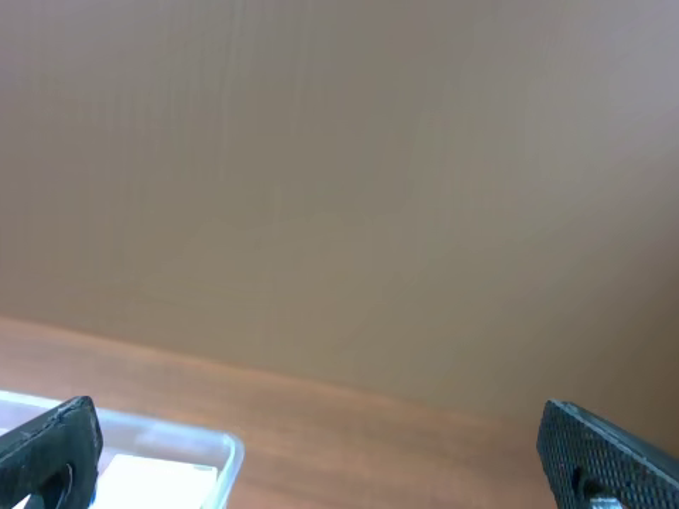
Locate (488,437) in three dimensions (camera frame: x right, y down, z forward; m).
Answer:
(0.190, 0.233, 0.584)

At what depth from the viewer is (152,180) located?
2.125 ft

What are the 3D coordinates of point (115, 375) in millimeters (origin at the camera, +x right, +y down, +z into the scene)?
(-305, 165, 618)

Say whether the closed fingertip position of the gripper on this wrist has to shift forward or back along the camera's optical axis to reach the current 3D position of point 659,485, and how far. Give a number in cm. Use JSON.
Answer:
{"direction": "back", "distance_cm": 3.1}

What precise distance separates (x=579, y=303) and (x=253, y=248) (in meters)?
0.433

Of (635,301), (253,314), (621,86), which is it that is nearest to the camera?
(621,86)

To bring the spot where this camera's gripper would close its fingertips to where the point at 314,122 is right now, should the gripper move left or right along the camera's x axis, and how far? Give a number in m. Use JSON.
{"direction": "left", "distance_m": 0.030}

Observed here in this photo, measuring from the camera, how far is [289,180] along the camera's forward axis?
2.015ft

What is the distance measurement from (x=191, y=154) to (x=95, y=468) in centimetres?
58.7

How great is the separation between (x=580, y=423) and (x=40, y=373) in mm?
690

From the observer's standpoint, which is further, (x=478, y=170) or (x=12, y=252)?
(x=12, y=252)

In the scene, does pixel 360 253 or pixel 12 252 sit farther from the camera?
pixel 12 252

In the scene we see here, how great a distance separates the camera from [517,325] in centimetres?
60.2

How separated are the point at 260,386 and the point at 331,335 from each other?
122 mm

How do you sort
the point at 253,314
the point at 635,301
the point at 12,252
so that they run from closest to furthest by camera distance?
the point at 635,301 → the point at 253,314 → the point at 12,252

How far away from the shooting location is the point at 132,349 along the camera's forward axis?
2.294 ft

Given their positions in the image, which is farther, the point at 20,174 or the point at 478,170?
the point at 20,174

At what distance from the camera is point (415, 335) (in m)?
0.628

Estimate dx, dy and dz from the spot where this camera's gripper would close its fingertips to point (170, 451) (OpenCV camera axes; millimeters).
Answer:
(-133, 122, 266)

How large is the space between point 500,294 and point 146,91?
0.545m

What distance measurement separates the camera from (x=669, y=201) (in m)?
0.536

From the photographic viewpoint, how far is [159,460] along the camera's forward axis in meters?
0.363

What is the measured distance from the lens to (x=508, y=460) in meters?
0.542

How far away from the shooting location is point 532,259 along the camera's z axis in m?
0.580

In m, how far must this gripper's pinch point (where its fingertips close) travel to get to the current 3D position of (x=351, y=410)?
0.541

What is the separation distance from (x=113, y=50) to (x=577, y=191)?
627mm

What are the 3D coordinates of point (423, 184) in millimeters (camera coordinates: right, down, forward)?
(107, -89, 584)
